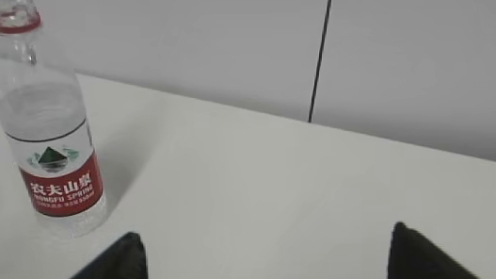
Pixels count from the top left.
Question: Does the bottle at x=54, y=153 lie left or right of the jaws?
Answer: Left

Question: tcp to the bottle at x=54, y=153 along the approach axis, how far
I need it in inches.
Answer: 9.7 in

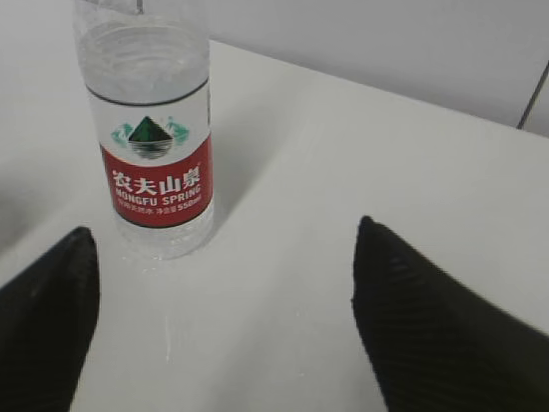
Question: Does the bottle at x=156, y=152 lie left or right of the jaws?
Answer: Left

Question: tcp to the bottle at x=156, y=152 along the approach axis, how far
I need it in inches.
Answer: 5.0 in

